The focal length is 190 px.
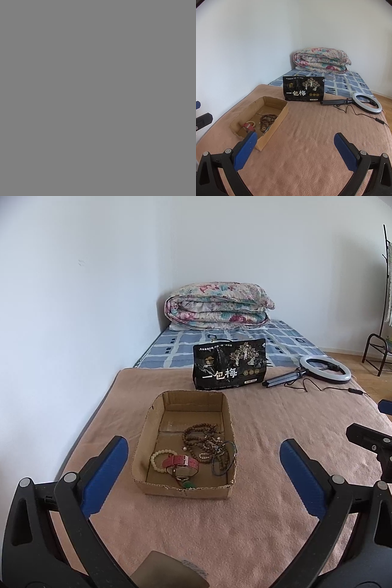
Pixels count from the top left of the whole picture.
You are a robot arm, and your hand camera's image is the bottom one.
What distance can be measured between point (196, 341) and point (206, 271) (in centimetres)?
86.2

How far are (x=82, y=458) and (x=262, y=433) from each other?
435mm

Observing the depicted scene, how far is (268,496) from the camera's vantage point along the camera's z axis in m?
0.281

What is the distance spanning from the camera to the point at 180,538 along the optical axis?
0.762 feet

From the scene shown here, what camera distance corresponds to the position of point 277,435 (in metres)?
0.405

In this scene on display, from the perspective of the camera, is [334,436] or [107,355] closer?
[334,436]

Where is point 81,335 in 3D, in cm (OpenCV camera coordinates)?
(-32.5, -15.6, 43.6)

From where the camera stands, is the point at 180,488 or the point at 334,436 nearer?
the point at 180,488

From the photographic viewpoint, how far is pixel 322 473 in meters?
0.070

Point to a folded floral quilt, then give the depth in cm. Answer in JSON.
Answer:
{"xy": [220, 306], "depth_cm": 112.9}

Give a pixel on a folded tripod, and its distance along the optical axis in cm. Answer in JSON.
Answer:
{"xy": [322, 373], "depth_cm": 59.2}

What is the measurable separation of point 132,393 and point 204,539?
18.49 inches

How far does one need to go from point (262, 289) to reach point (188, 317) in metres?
0.538

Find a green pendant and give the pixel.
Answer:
[190, 486]

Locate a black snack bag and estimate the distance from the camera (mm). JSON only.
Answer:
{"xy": [230, 369], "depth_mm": 560}

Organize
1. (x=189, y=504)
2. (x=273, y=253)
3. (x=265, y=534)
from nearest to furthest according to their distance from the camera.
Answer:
(x=265, y=534), (x=189, y=504), (x=273, y=253)

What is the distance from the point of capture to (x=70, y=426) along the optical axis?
0.398 meters

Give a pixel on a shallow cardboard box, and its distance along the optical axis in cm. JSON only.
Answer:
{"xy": [147, 425], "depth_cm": 38.5}

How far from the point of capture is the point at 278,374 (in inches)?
25.19

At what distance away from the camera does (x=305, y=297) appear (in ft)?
4.612

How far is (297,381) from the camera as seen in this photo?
23.77 inches

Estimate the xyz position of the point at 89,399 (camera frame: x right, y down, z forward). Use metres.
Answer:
(-0.317, 0.024, 0.489)

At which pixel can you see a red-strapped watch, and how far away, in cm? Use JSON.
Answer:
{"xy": [182, 463], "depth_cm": 29.1}
